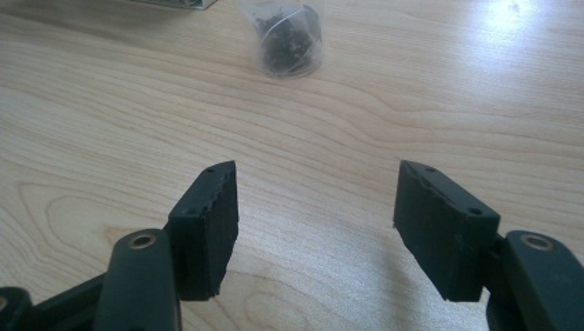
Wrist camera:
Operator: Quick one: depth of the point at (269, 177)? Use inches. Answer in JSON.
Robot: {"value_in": 5.9}
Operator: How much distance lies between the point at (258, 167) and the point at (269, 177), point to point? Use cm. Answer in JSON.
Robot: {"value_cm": 0.9}
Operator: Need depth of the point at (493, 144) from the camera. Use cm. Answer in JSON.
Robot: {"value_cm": 14.6}
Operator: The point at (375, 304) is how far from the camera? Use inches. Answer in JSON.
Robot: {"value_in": 4.3}
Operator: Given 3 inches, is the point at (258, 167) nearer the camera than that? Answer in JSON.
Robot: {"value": false}
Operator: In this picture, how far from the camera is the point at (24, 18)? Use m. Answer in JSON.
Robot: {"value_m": 0.311}
